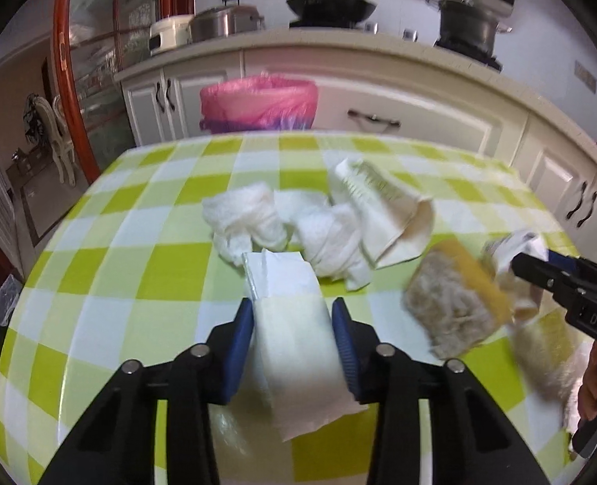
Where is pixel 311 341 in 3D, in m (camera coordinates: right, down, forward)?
(0.006, 0.045, 0.105)

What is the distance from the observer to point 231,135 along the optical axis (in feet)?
1.194

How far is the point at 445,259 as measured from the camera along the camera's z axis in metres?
0.118

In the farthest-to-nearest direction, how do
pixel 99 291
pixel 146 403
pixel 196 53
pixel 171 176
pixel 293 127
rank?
1. pixel 196 53
2. pixel 293 127
3. pixel 171 176
4. pixel 99 291
5. pixel 146 403

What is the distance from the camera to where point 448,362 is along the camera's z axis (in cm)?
6.7

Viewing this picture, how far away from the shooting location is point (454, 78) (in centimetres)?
34.3

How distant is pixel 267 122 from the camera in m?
0.377

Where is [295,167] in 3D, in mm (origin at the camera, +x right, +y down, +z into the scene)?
(-3, -91, 282)

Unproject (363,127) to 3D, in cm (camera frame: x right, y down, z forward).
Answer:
(16.1, -28.1, 53.1)

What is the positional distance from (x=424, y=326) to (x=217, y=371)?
5.06 inches

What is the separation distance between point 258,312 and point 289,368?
0.101 ft

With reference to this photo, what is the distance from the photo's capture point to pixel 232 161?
29.2 centimetres

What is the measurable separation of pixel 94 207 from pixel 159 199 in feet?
0.370

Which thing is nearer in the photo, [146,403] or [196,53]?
[146,403]

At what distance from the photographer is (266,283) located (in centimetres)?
12.1

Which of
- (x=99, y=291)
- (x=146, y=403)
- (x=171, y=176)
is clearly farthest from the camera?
(x=171, y=176)

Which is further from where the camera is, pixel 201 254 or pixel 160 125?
pixel 160 125

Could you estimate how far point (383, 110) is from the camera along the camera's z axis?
0.480 metres

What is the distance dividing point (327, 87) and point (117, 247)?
55.1cm

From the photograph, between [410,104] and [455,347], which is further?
[410,104]

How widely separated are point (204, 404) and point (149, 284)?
0.448 feet

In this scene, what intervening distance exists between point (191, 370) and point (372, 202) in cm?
16.9

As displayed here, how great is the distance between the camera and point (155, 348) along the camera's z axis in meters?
0.124
